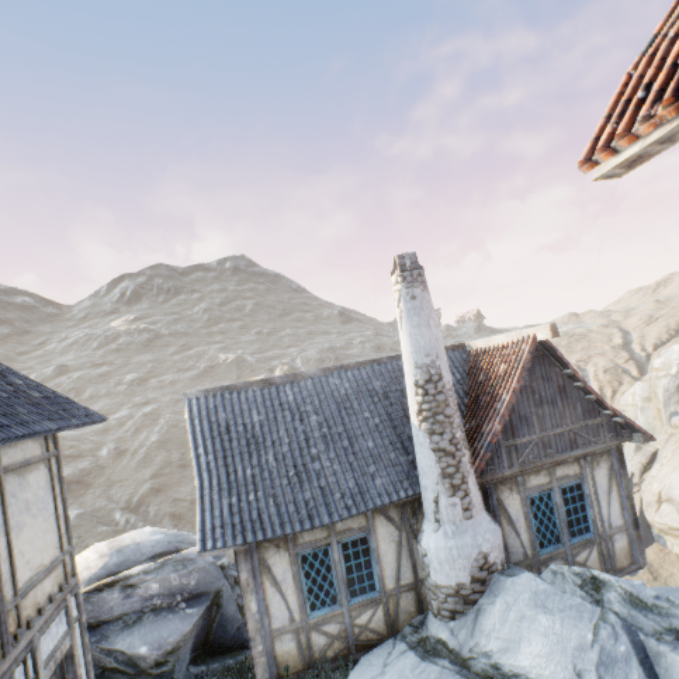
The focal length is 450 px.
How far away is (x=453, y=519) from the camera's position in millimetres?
8748

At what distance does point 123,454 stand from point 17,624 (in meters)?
39.5

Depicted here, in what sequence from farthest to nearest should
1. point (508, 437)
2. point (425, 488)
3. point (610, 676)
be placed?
point (508, 437), point (425, 488), point (610, 676)

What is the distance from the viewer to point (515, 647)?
725 cm

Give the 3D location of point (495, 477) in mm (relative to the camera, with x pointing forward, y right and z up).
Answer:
(9475, 3378, -2976)

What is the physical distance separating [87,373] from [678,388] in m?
69.3

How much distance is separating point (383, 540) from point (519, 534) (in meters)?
3.02

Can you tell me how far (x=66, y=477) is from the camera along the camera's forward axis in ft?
125

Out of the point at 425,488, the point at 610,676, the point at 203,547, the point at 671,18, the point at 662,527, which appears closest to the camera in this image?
the point at 671,18

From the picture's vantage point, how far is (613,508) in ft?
33.8

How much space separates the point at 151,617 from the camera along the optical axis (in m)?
9.87

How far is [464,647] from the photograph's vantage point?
7.96 metres

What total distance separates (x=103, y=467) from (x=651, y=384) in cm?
4681

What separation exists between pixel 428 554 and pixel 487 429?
2.89 metres

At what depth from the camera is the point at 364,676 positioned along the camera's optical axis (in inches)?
324

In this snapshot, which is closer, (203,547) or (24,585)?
(24,585)

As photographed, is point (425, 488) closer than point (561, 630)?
No

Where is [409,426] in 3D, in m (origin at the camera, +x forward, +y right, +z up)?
(10.80, 1.73, -2.13)

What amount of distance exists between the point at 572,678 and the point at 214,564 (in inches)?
305

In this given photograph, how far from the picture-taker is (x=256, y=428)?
34.5ft

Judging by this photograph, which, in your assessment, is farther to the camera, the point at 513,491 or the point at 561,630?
the point at 513,491

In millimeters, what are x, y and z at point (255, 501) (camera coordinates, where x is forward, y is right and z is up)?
(9118, -1676, -3272)

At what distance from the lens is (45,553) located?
7540mm
